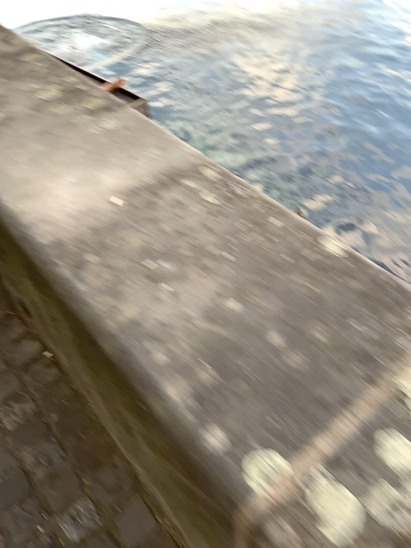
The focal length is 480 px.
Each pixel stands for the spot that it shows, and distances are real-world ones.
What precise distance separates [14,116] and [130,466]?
0.96m

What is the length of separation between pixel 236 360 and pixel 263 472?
161 mm

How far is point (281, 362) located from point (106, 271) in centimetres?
34

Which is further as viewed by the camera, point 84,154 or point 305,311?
point 84,154

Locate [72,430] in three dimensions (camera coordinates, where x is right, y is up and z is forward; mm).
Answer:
(-379, -446, 1371)

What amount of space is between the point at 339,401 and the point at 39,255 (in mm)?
571

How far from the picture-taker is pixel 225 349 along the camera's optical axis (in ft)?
2.28

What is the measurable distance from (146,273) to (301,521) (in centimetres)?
45

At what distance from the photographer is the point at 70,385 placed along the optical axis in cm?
147

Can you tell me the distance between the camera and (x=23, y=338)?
1624 mm

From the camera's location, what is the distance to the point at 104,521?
3.89ft

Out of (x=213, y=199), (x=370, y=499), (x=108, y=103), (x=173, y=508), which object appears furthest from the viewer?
(x=108, y=103)

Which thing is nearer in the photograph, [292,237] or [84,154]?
[292,237]

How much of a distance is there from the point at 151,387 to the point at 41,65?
1237 mm

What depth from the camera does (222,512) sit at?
24.4 inches

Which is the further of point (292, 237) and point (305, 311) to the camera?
point (292, 237)

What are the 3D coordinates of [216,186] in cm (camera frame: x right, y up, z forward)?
(2, 18, 97)

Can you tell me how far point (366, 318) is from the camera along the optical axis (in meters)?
0.72

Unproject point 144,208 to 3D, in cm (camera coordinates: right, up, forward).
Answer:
(-12, 13, 94)

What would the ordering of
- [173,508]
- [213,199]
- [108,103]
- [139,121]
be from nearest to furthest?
1. [213,199]
2. [173,508]
3. [139,121]
4. [108,103]

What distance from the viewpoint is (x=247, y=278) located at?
0.79 m

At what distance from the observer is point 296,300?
752 millimetres

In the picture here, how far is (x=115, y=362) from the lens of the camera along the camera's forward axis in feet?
2.40
